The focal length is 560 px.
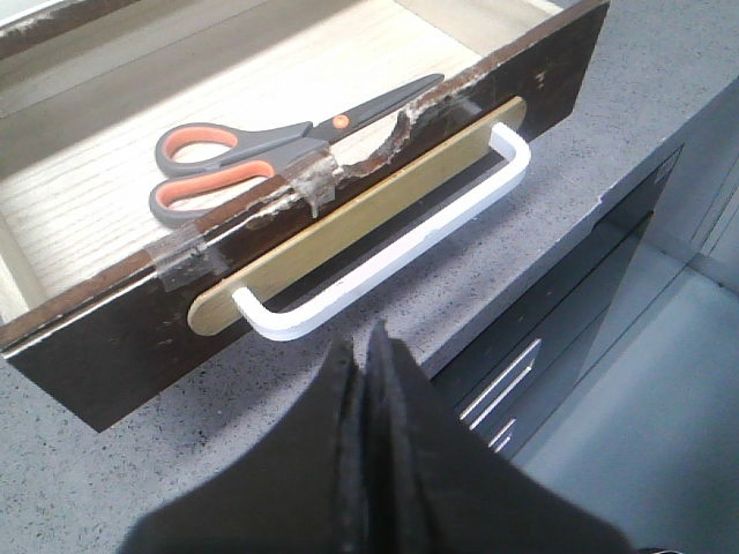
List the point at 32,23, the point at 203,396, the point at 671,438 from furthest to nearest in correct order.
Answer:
the point at 671,438, the point at 203,396, the point at 32,23

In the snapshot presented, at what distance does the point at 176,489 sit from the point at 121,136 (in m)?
0.216

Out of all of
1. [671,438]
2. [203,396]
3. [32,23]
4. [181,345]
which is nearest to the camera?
[181,345]

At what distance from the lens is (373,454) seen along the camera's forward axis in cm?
10.3

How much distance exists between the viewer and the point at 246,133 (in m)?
0.335

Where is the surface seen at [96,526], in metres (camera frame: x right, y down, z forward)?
(-0.159, 0.159, 0.330)

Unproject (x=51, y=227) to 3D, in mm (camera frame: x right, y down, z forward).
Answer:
(-172, -13, 308)

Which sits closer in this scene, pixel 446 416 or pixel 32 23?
pixel 446 416

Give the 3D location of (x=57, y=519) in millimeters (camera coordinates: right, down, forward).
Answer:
(-184, 157, 334)

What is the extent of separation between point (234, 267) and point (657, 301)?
4.533ft

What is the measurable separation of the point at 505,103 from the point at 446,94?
0.050 m

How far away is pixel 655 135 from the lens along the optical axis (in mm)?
491

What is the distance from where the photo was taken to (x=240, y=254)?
230mm

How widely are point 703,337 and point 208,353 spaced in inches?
54.19

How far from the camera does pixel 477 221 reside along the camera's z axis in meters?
0.449

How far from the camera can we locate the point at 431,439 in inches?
3.08

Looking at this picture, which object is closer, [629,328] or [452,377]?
[452,377]

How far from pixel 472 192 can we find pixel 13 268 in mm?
205

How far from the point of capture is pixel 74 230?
307mm

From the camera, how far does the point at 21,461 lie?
1.170ft

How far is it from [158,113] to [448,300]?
231 mm

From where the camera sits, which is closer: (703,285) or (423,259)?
(423,259)

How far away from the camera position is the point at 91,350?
209mm
